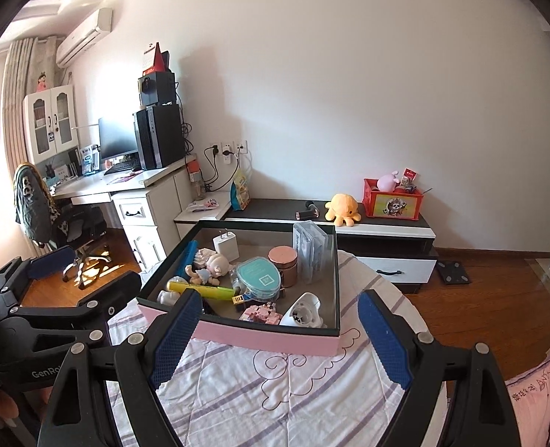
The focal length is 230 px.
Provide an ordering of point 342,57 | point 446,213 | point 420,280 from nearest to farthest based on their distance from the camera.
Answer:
point 342,57 → point 420,280 → point 446,213

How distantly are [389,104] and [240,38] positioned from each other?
97.9cm

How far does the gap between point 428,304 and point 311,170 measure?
1094 mm

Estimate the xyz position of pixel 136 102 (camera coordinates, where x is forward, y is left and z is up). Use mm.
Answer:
(1178, 939, 830)

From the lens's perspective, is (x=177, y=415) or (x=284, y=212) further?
(x=284, y=212)

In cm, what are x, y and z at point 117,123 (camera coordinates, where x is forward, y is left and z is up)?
(125.2, 114.5, 73.9)

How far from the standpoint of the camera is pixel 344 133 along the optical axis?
4.008 feet

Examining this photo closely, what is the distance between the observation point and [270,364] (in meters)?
0.241

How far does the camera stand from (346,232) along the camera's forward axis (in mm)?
1085

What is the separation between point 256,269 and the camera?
1.051 feet

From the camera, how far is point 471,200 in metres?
1.190

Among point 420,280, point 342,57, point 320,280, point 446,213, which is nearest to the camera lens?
point 320,280

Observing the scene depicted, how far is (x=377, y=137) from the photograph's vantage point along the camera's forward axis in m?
1.189

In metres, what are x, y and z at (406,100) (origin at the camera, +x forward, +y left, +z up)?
(1.042, -0.777, 0.739)

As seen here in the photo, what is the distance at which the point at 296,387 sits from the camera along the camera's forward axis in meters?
0.210

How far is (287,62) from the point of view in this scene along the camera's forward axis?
1084mm

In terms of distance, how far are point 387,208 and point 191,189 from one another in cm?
120.7

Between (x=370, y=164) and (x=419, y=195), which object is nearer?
(x=419, y=195)

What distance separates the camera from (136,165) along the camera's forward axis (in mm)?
1298

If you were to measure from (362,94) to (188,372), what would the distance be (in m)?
1.413

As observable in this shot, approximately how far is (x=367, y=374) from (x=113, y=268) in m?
1.979

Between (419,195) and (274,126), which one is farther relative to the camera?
(274,126)

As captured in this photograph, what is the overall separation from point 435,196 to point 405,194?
40.4cm
